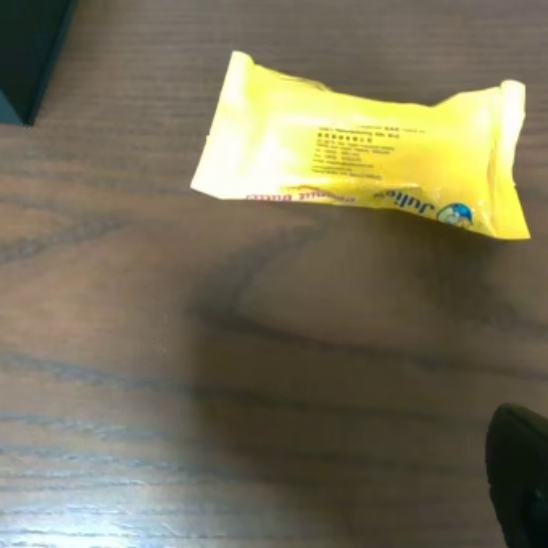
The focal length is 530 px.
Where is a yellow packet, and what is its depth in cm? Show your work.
Pixel: (310, 144)
Endpoints: (212, 128), (514, 160)
Size in the image = sqrt((514 - 212)**2 + (160 - 128)**2) = 304 px
Actual size ~ 11.9 cm
Distance from the camera = focal length * actual size / size in the image = 530 * 11.9 / 304 = 20.7 cm
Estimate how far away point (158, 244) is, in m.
0.214
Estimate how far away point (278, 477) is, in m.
0.183
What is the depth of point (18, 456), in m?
0.188
